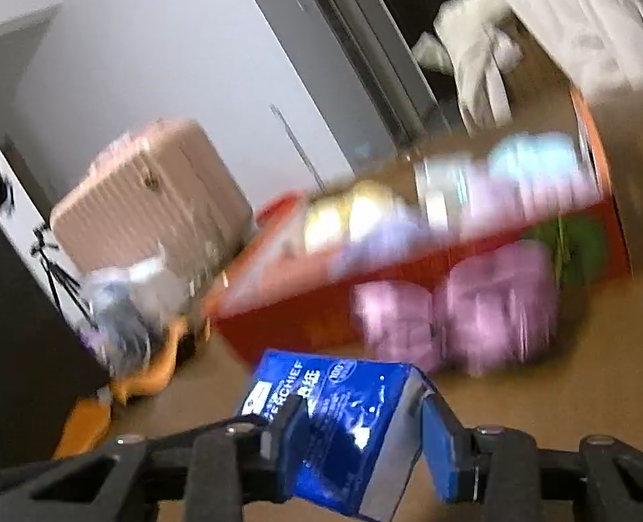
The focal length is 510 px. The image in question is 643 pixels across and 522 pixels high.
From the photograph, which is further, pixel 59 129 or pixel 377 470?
pixel 59 129

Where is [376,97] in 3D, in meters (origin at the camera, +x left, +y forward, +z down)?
(-0.407, 3.740, -1.265)

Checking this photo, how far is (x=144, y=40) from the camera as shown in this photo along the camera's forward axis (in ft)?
9.739

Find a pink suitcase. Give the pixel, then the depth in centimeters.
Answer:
(151,198), 72.0 centimeters

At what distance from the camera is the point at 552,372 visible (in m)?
0.248

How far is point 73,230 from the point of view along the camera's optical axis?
30.69 inches

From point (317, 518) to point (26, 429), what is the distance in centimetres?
41.6

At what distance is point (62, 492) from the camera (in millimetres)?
74

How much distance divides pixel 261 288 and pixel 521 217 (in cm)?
24.8

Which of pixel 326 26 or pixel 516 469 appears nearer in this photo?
pixel 516 469

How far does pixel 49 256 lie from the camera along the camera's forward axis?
242.7 cm

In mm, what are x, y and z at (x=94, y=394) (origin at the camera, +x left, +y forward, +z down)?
(282, 562, 159)

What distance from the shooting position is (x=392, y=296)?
0.302 m

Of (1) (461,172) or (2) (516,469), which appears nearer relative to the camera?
(2) (516,469)

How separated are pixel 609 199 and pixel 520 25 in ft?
3.148

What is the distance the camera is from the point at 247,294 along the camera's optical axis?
0.454 meters

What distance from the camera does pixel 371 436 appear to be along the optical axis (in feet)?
0.440

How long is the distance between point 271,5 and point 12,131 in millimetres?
2702
